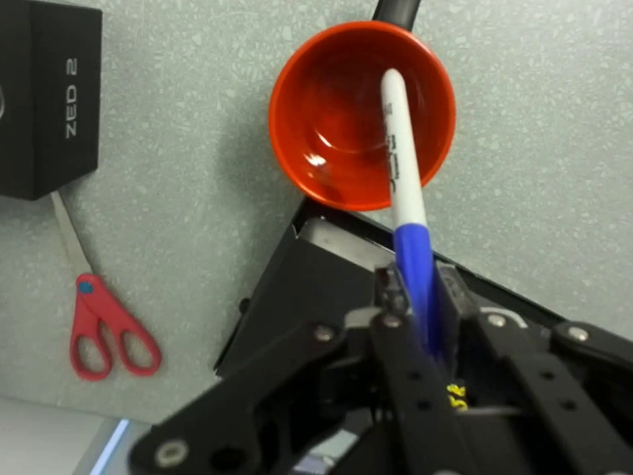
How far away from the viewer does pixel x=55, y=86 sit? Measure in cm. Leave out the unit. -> 26.2
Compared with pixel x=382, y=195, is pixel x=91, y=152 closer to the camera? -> no
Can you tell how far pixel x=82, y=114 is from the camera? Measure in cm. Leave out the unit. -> 29.8
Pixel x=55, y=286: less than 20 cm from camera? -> no
